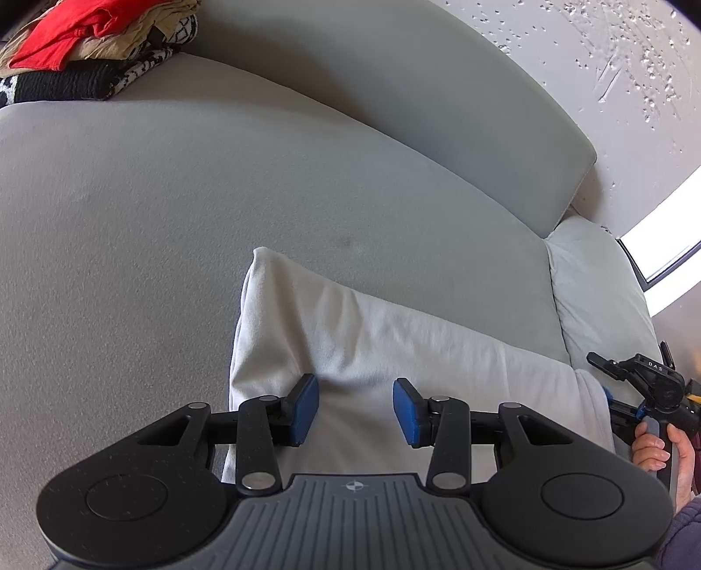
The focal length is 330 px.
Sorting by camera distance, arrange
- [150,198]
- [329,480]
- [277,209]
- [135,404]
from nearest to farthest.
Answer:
1. [329,480]
2. [135,404]
3. [150,198]
4. [277,209]

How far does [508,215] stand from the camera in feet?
1.679

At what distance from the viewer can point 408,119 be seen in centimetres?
46.1

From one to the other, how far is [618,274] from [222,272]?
687 millimetres

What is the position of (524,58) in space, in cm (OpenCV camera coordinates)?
(34.3, -50.5, 44.7)

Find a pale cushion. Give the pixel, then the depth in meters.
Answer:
(600, 297), 0.446 meters

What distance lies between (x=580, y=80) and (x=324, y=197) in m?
0.665

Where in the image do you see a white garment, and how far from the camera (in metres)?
(373,350), 0.180 metres

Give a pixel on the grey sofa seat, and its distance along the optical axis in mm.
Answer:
[153,228], 164 mm

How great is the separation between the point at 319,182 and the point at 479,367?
0.668ft

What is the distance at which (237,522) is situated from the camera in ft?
0.153

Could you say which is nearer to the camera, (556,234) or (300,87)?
(300,87)

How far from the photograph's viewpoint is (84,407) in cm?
9.8

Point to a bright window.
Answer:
(657, 258)

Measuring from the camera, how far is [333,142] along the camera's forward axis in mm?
332

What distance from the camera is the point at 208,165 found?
8.50 inches

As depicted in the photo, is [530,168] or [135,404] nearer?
[135,404]

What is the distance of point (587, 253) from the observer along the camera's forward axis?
0.507 metres

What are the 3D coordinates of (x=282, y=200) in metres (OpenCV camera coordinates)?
(-0.056, -0.082, 0.235)

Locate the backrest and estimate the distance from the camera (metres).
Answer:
(393, 109), 0.452 metres

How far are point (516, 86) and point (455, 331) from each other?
1.625 feet

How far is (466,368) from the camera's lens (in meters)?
0.216
